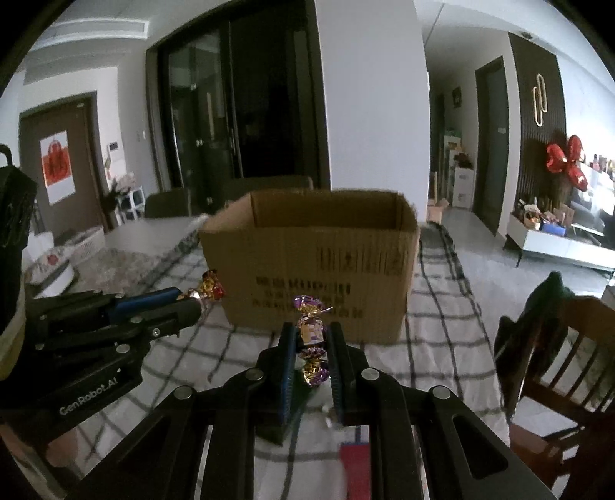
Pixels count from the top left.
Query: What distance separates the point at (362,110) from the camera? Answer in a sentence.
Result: It's about 42.3 inches away.
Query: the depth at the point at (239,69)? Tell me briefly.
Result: Looks like 46.8 inches.
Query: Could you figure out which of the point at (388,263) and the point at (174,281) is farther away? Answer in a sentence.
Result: The point at (174,281) is deeper.
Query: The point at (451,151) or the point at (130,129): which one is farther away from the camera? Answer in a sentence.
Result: The point at (451,151) lies farther out.
